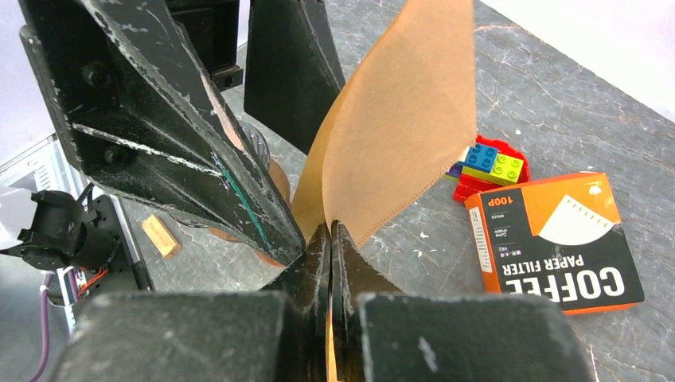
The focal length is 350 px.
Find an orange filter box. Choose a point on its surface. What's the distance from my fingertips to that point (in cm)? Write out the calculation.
Where the fingertips would meet: at (332, 230), depth ≈ 15.0 cm
Orange filter box: at (554, 252), depth ≈ 35.0 cm
Forward = object depth - fingertip depth = 35.0 - 15.0 = 20.0 cm
Right of the fingertips ≈ 22.6 cm
Down from the fingertips ≈ 4.5 cm
Total distance = √(forward² + right² + down²) = √(20.0² + 22.6² + 4.5²) = 30.5 cm
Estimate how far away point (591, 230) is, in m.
0.350
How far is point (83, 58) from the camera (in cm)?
9.9
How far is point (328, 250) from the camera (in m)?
0.113
